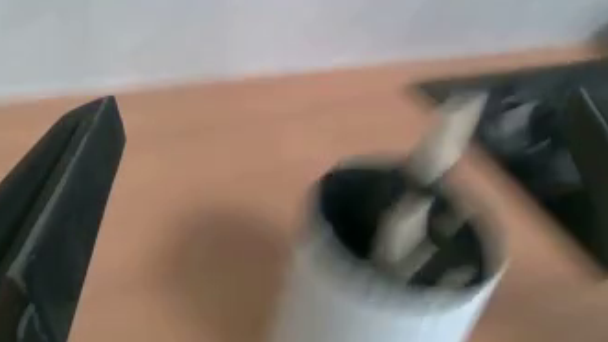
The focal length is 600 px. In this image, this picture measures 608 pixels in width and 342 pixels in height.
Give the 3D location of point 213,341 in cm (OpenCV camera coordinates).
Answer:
(-8.2, 15.5, 55.0)

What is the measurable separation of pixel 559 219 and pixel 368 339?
483 mm

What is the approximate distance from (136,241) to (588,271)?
1.802ft

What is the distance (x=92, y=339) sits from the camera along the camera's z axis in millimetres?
524

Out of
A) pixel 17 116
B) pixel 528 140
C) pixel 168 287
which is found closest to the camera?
pixel 168 287

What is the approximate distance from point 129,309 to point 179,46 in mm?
452

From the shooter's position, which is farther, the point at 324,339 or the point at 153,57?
the point at 153,57

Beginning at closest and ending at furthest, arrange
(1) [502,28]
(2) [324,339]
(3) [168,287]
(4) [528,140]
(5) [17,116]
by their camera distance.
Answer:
(2) [324,339] → (3) [168,287] → (5) [17,116] → (4) [528,140] → (1) [502,28]

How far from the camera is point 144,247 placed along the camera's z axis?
616mm

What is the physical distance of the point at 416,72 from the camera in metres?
1.052

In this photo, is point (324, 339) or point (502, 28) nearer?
point (324, 339)

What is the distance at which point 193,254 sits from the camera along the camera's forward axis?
2.047 feet

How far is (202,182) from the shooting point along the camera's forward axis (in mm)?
712

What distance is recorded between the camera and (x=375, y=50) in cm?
106.6

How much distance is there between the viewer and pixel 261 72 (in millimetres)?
947

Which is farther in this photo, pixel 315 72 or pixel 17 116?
pixel 315 72

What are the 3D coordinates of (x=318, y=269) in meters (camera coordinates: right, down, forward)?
(0.011, 0.071, 0.435)

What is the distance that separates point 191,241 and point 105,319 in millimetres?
126

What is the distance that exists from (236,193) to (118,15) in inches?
12.30

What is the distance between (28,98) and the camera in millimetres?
764

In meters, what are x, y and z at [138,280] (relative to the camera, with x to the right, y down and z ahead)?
(-0.161, 0.106, 0.583)

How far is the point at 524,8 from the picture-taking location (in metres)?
1.166

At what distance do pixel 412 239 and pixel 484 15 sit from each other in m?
0.840
